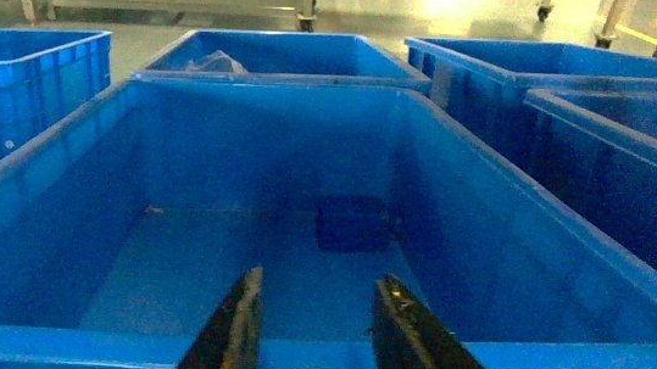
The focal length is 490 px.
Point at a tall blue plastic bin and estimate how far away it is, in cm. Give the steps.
Location: (379, 67)
Endpoints: (164, 49), (409, 65)
Apparent span = √((409 - 164)² + (65 - 49)²) = 246 px
Actual span ≈ 35.4 cm
Depth = focal length · actual span / apparent span = 490 · 35.4 / 246 = 70.5 cm
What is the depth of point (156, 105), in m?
0.543
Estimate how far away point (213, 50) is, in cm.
98.8
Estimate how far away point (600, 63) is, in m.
0.894
